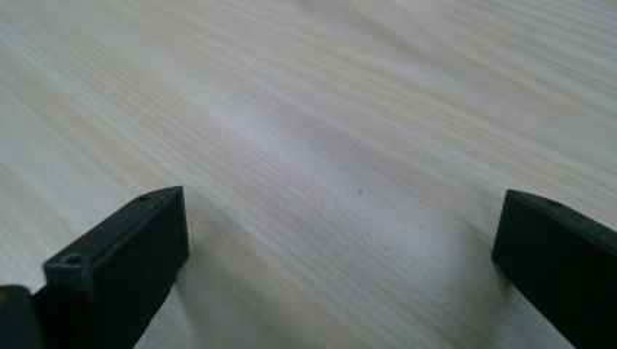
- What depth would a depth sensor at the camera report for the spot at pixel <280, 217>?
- 104 mm
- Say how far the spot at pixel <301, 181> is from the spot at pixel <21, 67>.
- 130 mm
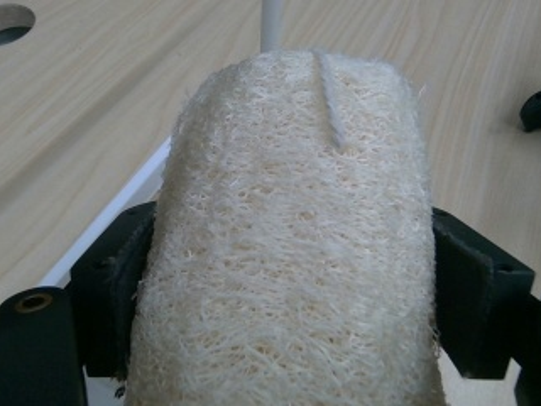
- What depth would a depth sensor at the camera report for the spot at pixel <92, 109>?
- 212 mm
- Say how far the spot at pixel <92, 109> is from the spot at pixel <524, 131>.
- 258 mm
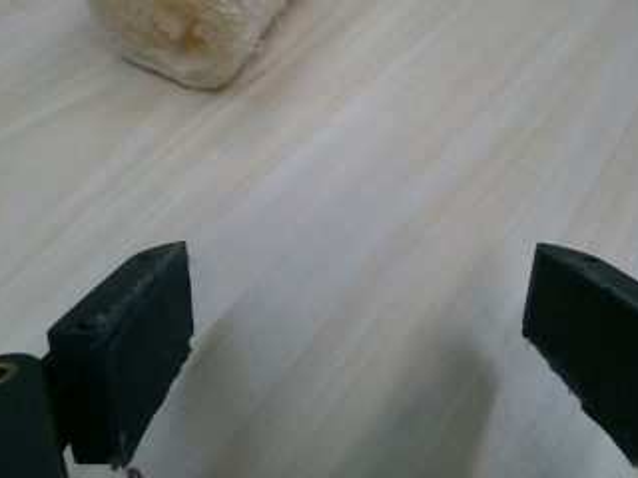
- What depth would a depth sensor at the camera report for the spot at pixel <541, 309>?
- 89 mm
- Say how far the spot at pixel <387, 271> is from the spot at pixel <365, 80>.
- 77 mm
